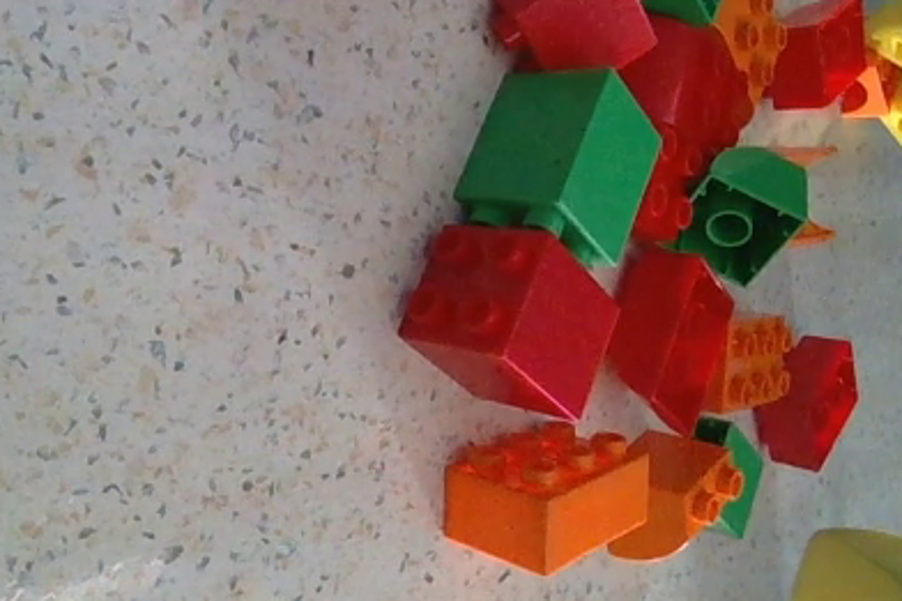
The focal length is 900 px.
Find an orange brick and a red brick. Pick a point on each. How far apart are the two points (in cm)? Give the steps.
Orange brick: at (548, 493), depth ≈ 21.3 cm
Red brick: at (511, 314), depth ≈ 19.7 cm
Difference across the image ≈ 4.6 cm
Depth difference = 21.3 - 19.7 = 1.6 cm
Distance = sqrt(difference across the image^2 + depth difference^2) = sqrt(4.6^2 + 1.6^2) = 4.9 cm
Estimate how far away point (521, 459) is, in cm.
23.4
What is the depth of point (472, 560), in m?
0.24
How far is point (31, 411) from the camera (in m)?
0.15
